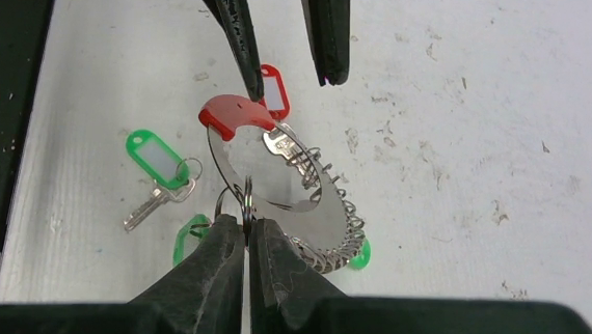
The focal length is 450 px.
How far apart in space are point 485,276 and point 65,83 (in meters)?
0.33

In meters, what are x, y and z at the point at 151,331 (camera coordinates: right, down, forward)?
(-0.013, 0.015, 0.039)

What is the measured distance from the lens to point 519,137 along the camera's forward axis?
418mm

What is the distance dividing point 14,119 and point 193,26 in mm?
147

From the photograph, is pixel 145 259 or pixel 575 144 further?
pixel 575 144

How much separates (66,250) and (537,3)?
1.720ft

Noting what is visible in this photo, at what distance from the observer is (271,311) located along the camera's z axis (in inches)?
2.88

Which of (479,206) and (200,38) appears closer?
(200,38)

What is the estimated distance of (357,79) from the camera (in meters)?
0.38

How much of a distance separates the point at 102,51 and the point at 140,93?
43 mm

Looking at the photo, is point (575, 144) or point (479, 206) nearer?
point (479, 206)

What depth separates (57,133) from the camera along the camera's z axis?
27.5cm

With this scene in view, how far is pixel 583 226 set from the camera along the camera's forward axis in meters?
0.40

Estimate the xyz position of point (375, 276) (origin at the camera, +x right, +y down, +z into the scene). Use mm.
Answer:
(53, 75, 312)

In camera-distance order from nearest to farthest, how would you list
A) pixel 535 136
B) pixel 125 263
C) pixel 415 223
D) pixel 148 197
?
pixel 125 263, pixel 148 197, pixel 415 223, pixel 535 136

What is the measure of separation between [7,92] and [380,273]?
27.4 centimetres

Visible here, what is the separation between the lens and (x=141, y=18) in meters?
0.33

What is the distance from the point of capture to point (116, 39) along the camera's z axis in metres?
0.32

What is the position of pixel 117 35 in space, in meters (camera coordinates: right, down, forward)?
(-0.130, -0.096, 0.318)

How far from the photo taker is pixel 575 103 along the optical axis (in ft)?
1.53

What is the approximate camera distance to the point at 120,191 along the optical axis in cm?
27.4

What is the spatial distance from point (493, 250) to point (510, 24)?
0.25 metres

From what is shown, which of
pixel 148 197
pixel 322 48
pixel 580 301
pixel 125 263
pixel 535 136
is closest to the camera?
pixel 322 48
